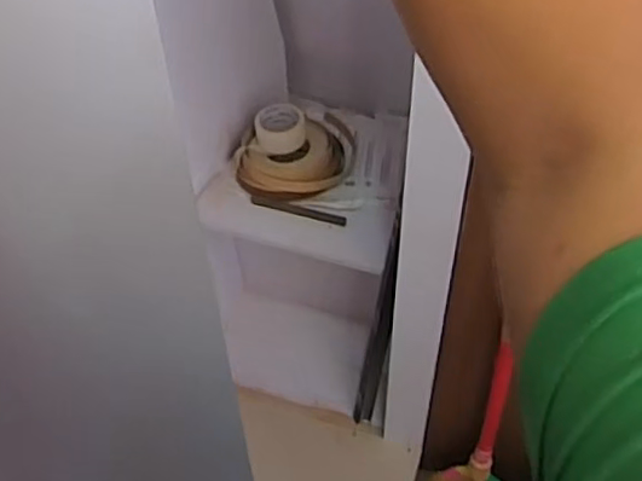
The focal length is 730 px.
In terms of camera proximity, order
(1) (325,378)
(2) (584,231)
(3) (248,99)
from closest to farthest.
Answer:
(2) (584,231), (3) (248,99), (1) (325,378)

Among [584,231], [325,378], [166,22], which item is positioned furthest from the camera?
[325,378]

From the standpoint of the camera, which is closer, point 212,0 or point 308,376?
point 212,0

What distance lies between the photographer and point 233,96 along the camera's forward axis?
1402mm

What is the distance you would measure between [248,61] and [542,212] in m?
1.189

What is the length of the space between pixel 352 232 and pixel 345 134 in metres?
0.249

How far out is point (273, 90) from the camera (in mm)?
1468

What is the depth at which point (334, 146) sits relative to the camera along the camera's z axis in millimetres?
1454

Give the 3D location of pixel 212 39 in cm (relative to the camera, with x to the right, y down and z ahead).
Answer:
(-20.1, -37.1, 133.8)

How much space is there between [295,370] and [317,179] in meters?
0.487

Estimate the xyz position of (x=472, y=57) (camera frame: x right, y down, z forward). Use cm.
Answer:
(5.8, -7.0, 28.2)

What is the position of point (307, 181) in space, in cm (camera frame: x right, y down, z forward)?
(-2.7, -11.5, 143.0)

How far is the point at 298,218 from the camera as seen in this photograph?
142.7cm

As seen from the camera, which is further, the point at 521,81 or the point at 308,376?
the point at 308,376

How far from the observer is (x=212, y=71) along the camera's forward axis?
1.359m

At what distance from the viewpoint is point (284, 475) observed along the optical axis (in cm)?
157.3

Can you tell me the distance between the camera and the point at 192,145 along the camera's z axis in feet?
4.553

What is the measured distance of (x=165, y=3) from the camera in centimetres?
126.4

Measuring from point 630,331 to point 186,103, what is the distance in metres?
1.209

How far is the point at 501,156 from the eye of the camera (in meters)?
0.298

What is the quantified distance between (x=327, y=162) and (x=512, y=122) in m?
1.164

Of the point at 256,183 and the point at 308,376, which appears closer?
the point at 256,183

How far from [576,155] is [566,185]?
0.011 metres
